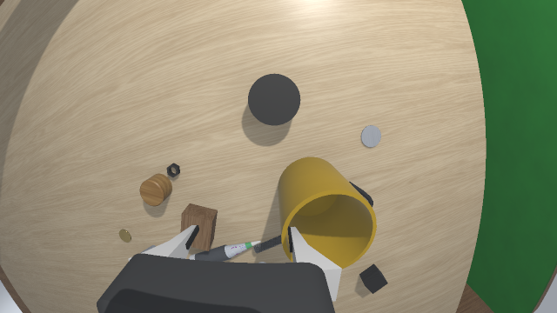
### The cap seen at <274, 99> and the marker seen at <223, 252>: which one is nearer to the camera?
The cap.

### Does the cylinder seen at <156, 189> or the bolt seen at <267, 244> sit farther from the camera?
The bolt.

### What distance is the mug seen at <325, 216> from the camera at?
0.238 m.

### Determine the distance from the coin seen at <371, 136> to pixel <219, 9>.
0.206 m.

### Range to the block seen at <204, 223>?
0.222 m.

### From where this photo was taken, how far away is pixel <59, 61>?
0.199 m.

